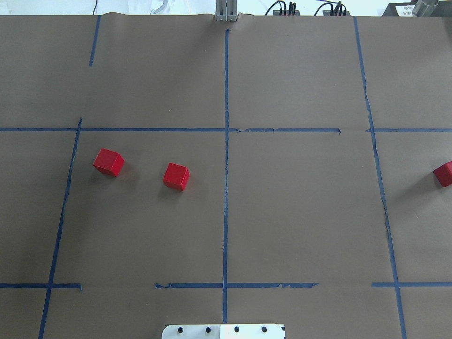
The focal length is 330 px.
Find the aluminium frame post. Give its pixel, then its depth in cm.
(226, 10), 99.2 cm
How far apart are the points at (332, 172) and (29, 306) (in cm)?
78.0
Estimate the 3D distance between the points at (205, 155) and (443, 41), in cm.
81.8
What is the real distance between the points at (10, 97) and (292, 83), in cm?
80.1
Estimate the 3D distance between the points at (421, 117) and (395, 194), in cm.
25.0
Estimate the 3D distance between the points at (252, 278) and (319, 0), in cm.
99.9
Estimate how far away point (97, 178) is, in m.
0.85
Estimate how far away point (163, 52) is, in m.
0.98
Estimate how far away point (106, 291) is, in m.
0.75
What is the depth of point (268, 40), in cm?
100.9
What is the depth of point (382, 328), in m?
0.73
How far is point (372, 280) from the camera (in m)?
0.76
